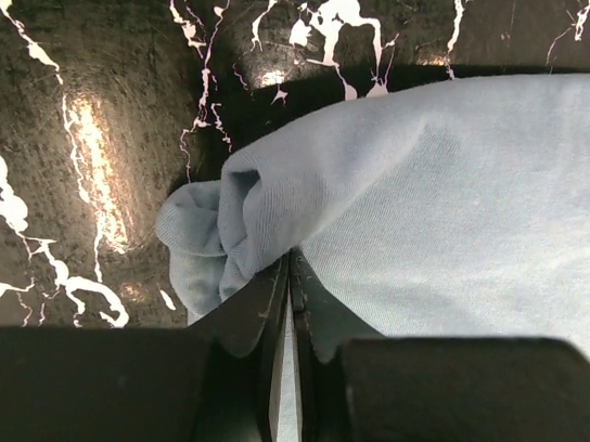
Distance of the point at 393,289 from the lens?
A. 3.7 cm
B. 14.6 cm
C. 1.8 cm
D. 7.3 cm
B

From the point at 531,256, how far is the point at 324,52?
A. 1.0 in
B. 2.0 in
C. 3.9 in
C

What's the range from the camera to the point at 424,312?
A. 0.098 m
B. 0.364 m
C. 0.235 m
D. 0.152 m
D

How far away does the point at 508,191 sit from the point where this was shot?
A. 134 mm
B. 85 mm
A

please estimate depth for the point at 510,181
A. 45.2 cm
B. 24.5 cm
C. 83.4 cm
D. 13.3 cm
D

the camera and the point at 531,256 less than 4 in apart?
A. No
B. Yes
A

